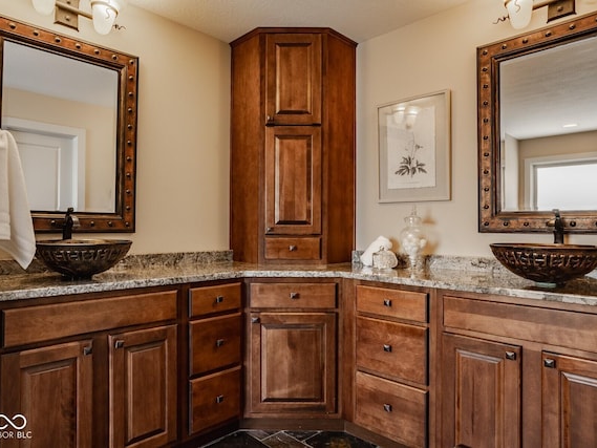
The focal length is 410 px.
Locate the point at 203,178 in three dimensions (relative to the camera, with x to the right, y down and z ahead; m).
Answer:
(-0.64, -0.31, 2.83)

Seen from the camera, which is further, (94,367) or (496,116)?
(496,116)

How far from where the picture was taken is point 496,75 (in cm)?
225

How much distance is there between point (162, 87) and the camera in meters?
2.64

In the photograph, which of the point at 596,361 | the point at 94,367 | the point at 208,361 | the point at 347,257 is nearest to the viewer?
the point at 596,361

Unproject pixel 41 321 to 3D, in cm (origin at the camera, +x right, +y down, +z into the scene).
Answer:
(-100, 38, 165)

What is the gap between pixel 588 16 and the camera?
1.95m

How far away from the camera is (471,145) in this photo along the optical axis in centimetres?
236

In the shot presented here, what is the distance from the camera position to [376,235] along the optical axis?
2.79 meters

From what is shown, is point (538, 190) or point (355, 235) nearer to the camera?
point (538, 190)

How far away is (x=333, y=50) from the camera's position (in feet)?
9.01

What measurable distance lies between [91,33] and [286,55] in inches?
44.6

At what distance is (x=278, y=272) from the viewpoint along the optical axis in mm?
2310

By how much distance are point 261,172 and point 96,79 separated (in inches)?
42.3

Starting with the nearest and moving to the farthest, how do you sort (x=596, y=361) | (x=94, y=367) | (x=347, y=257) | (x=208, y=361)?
(x=596, y=361) < (x=94, y=367) < (x=208, y=361) < (x=347, y=257)

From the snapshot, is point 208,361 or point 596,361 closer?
point 596,361

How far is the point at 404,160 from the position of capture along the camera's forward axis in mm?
2646

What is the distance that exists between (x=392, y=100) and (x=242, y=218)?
1.28 metres

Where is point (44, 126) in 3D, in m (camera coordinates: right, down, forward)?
(-1.31, -0.50, 2.18)

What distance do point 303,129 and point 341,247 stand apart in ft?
2.68

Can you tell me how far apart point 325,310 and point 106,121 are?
5.38 ft

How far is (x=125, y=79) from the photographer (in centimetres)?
246

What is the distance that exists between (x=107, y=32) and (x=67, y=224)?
1055 mm
